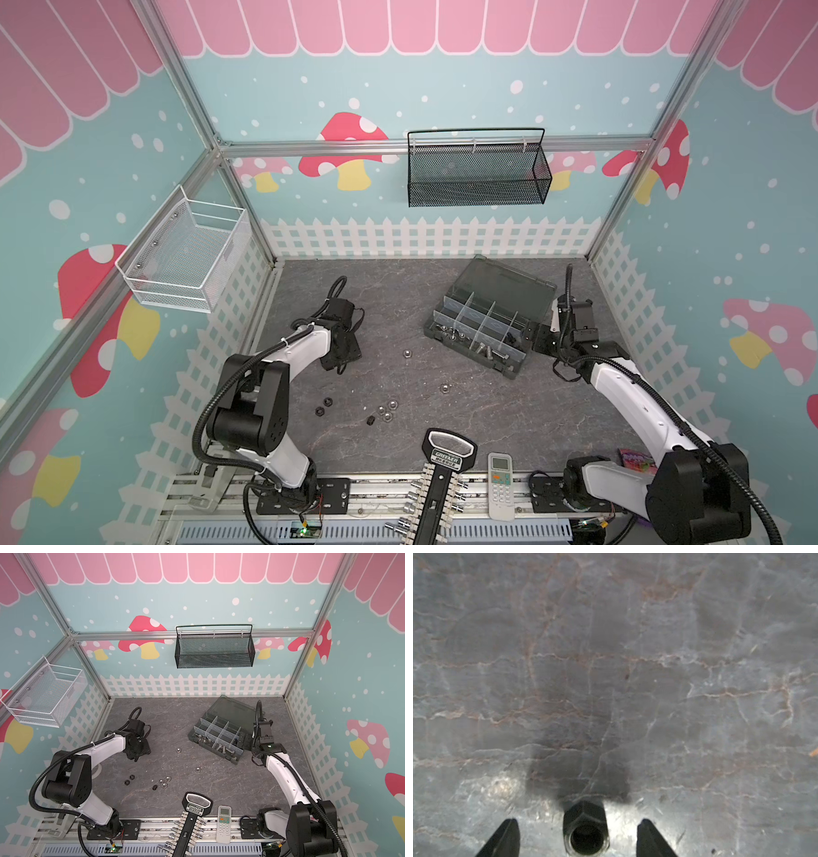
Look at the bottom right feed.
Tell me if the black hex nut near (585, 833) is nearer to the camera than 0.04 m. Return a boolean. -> false
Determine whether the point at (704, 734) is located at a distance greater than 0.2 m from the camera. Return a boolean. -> false
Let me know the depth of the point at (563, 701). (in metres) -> 0.097 m
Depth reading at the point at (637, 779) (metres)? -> 0.110 m
